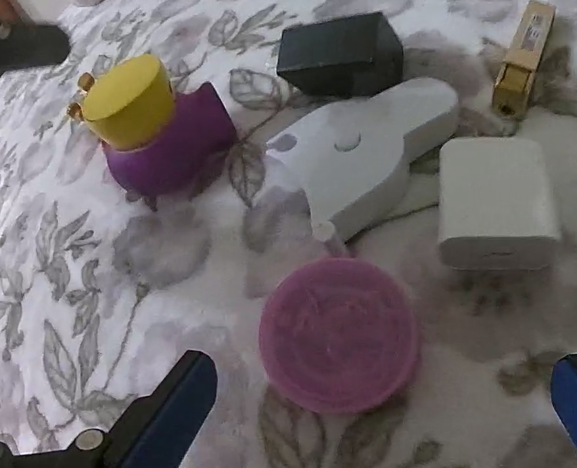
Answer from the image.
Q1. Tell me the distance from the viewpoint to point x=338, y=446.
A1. 125 mm

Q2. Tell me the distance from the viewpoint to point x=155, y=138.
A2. 177 mm

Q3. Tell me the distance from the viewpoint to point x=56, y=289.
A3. 217 mm

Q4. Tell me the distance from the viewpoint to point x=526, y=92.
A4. 141 mm

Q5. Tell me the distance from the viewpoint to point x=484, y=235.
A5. 113 mm

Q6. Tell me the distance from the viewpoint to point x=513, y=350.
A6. 116 mm

